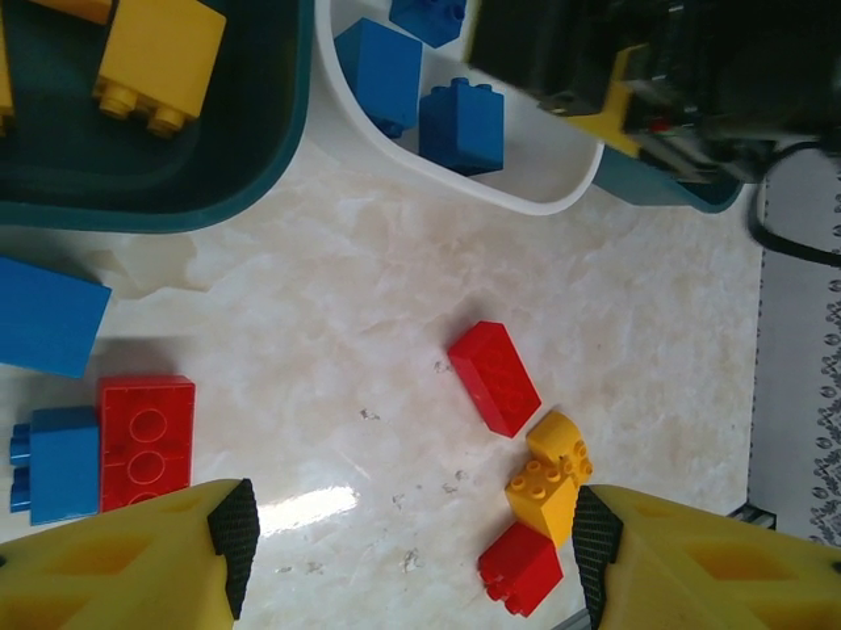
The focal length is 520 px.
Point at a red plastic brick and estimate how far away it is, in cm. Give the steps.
Position in the image: (486, 361)
Edges: (470, 329), (520, 428)
Size in pixels = sqrt((520 - 470)^2 + (428 - 329)^2) = 111 px
Real size: about 6.8 cm
Depth = focal length * real size / size in pixels = 520 * 6.8 / 111 = 31.9 cm
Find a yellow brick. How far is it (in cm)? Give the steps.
Position in the image: (542, 492)
Edges: (529, 525), (563, 475)
Size in pixels = sqrt((563 - 529)^2 + (525 - 475)^2) = 60 px
Real size: about 4.0 cm
Depth = focal length * real size / size in pixels = 520 * 4.0 / 60 = 34.7 cm
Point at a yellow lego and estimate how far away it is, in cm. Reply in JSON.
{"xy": [162, 49], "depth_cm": 17.2}
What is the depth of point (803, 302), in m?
0.586
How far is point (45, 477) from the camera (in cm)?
16.7
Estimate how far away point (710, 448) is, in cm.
51.2
